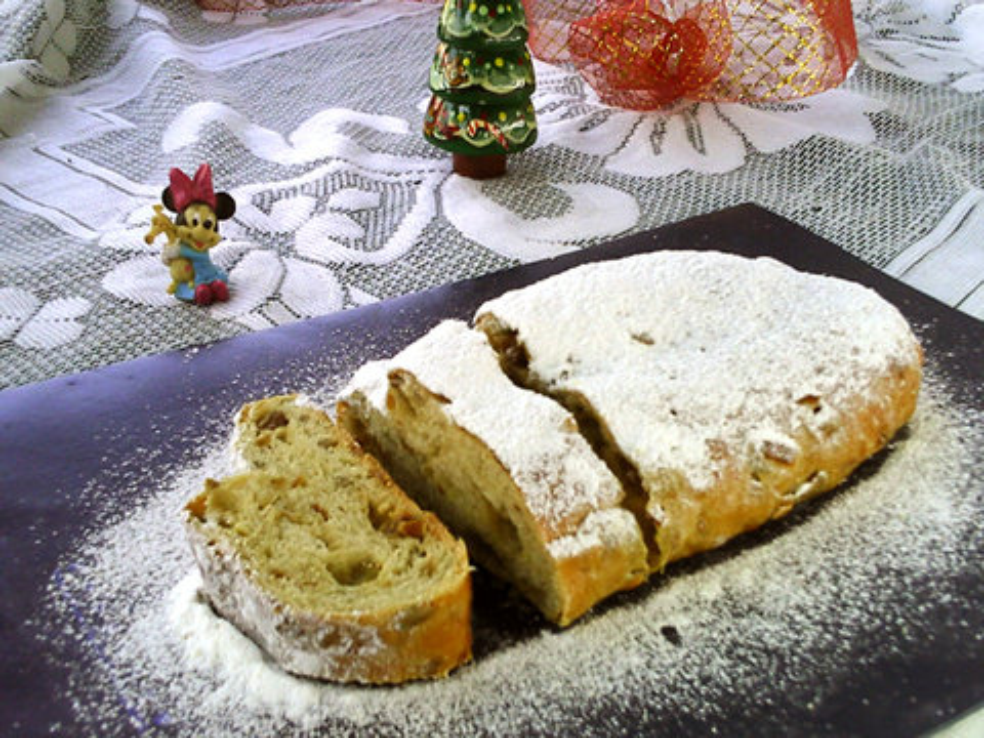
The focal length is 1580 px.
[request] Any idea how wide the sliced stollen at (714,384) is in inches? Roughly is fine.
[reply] 4 inches
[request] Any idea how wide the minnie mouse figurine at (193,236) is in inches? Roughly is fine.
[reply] 1 inch
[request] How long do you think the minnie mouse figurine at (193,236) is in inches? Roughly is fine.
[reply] 2 inches
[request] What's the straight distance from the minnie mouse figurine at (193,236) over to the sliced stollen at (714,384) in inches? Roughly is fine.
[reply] 9 inches
